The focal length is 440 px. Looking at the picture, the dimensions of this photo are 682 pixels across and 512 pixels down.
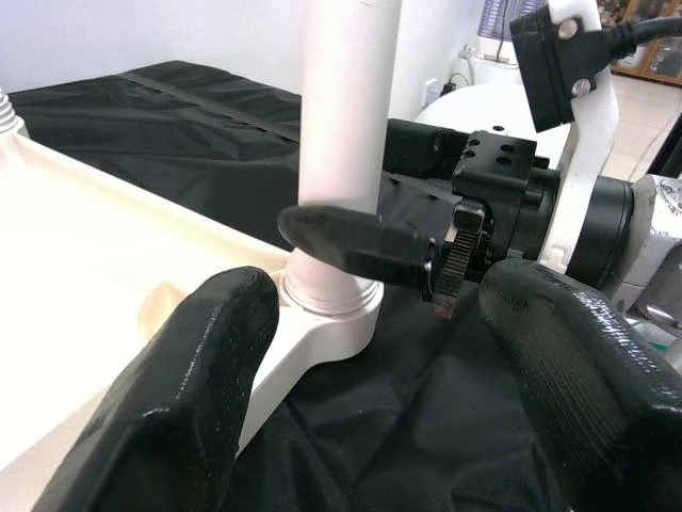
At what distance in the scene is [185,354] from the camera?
6.3cm

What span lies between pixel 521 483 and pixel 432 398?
4.9 centimetres

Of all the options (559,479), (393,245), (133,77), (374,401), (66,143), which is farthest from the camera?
(133,77)

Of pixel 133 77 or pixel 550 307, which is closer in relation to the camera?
pixel 550 307

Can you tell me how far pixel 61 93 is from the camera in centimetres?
47.1

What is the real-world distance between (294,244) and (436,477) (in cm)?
10.9

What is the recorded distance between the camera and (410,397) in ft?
0.664

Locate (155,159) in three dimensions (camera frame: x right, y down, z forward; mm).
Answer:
(-155, -78, 357)

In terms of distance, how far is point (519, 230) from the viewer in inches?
5.97

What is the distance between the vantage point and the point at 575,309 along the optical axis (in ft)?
0.226

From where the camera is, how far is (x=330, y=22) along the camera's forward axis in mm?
143

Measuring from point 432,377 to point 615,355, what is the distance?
6.20 inches

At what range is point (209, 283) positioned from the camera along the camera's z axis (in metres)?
0.086

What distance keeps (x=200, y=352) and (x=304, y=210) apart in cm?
10.3

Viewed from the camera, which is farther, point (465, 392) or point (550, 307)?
point (465, 392)

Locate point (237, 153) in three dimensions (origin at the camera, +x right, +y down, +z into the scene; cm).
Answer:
(-9.3, -8.8, 37.6)

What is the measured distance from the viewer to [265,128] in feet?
1.383

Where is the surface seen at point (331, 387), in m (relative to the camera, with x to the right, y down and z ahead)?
(-0.006, 0.063, 0.206)

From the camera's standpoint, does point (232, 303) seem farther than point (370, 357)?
No

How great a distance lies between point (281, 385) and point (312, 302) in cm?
3.8

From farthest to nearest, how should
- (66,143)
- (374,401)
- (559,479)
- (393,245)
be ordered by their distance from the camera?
(66,143) > (374,401) > (393,245) > (559,479)

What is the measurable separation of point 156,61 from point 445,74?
2.545 ft

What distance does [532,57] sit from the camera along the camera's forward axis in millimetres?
135
